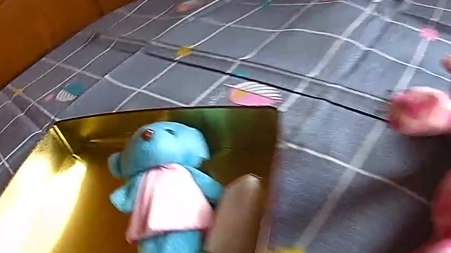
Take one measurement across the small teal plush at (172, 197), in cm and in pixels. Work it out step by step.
Real span: about 7.7 cm
Edges: (130, 215), (215, 180)
Apparent span = sqrt((215 - 130)^2 + (215 - 180)^2) = 92 px
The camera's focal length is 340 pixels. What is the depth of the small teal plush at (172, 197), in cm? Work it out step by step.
Depth = focal length * real span / apparent span = 340 * 7.7 / 92 = 28.5 cm
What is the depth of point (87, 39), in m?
0.672
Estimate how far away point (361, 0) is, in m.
0.484
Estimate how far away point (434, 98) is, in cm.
19.4
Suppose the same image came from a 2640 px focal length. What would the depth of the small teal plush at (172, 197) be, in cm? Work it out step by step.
Depth = focal length * real span / apparent span = 2640 * 7.7 / 92 = 221.0 cm
